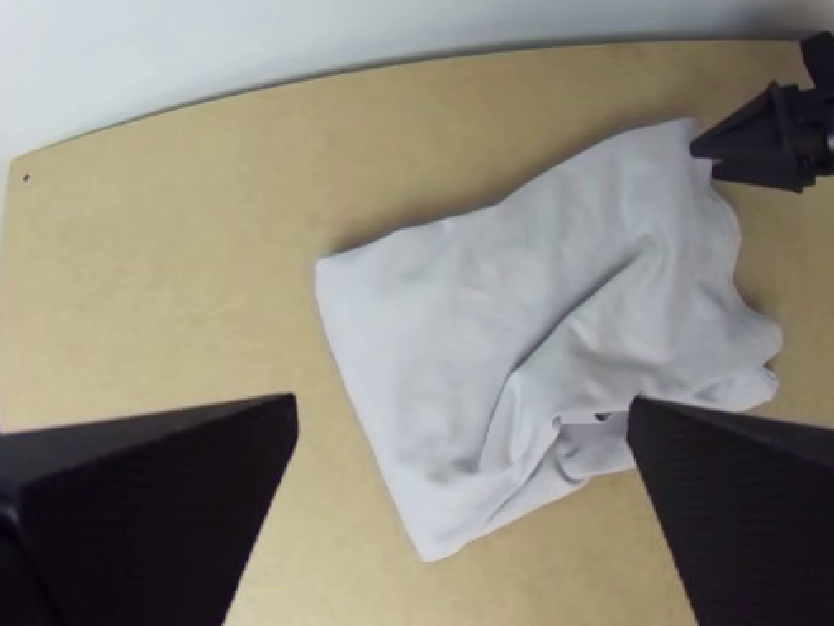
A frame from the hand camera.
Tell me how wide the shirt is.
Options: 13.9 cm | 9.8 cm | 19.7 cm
19.7 cm
